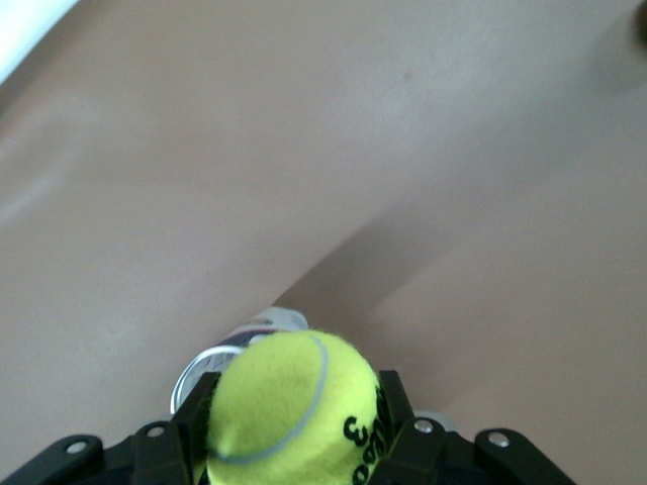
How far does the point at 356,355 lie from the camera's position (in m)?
0.135

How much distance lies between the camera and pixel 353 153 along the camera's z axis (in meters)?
0.423

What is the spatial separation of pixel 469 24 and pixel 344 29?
0.129 m

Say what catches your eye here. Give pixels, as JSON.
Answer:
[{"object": "can", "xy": [217, 363]}]

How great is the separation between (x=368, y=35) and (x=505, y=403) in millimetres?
441

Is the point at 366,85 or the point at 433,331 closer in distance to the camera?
the point at 366,85

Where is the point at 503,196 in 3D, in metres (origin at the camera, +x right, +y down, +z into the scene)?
(0.193, -0.052, 0.423)

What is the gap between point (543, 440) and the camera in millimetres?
460

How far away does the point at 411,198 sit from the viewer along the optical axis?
0.427m

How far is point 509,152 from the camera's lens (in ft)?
1.365

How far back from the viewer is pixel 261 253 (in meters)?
0.442

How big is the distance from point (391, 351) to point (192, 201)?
28.3 centimetres

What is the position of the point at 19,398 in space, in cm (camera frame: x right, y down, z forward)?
(-37.6, 19.0, 47.7)

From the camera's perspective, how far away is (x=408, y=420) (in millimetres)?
115

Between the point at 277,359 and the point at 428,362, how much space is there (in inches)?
14.31

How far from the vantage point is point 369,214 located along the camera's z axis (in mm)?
431

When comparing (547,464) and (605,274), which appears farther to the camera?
(605,274)
